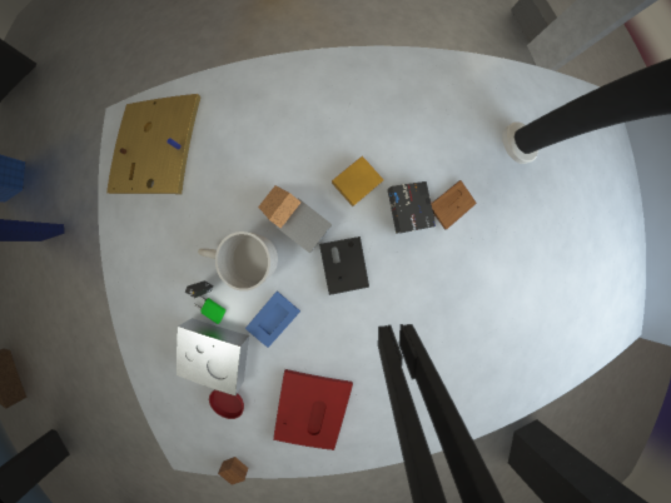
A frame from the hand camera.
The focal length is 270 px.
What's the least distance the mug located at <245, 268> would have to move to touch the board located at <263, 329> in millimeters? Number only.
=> 24
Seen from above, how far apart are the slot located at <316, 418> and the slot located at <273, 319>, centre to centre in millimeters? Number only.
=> 208
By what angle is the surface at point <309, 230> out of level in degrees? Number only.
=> 0
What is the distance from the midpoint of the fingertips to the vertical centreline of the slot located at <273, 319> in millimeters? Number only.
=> 145
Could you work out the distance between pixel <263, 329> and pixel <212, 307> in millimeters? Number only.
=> 96
